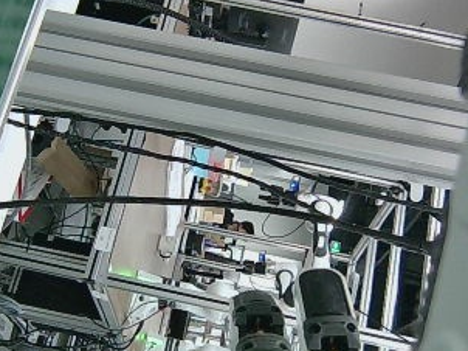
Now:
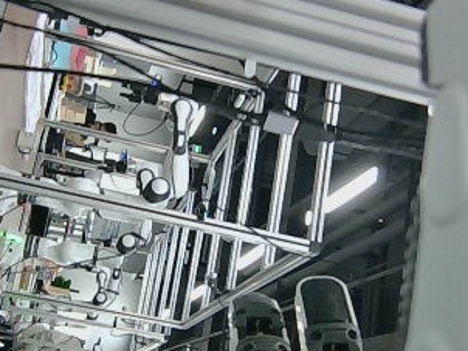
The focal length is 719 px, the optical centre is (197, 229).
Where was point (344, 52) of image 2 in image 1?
out of view
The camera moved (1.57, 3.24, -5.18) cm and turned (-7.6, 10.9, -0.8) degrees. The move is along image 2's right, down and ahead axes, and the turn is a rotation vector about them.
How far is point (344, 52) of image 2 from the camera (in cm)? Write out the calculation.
In image 1: out of view, so can't triangulate
Estimated depth ≈ 52.7 cm
